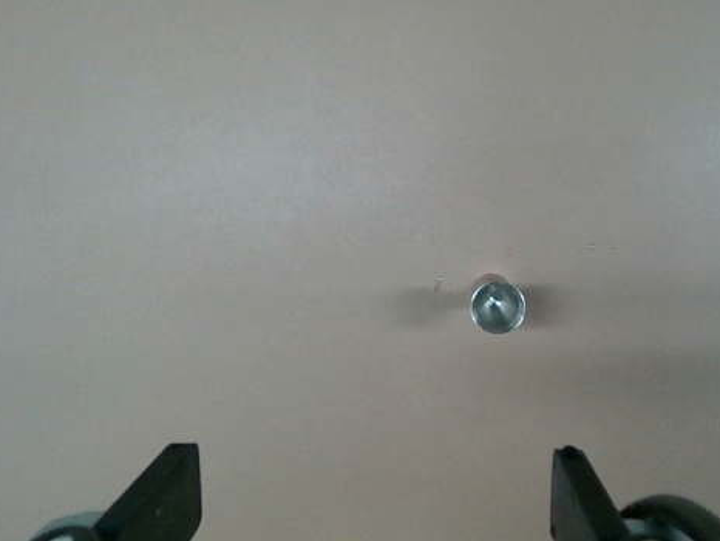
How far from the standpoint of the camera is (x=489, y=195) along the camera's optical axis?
627mm

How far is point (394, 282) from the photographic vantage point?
65.1cm

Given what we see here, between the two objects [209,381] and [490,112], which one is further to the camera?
[209,381]

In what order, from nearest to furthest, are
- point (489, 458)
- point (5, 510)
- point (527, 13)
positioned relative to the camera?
point (527, 13) < point (489, 458) < point (5, 510)

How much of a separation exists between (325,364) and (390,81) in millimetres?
315

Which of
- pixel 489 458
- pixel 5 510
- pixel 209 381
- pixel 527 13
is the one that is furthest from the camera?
pixel 5 510

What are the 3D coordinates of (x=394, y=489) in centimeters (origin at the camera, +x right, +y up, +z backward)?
(4.0, -24.3, -67.1)

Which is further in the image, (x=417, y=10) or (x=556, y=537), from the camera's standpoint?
(x=417, y=10)

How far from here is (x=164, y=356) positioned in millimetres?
701

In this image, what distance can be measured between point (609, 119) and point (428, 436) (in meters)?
0.39

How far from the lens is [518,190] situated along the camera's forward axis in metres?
0.62

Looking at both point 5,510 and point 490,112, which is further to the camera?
point 5,510

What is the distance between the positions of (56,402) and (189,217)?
270mm

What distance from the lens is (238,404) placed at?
2.269 feet

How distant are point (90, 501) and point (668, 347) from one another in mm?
677

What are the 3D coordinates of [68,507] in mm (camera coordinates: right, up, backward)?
(-338, -277, -736)

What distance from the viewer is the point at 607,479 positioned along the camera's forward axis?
633mm

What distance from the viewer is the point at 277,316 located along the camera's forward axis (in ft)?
2.22

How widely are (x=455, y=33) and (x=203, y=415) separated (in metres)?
0.50

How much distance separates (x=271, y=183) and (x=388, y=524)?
1.317 feet

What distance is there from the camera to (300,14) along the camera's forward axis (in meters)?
0.64

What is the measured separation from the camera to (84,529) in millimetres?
119

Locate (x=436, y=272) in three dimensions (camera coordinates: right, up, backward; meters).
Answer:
(0.083, -0.002, -0.643)
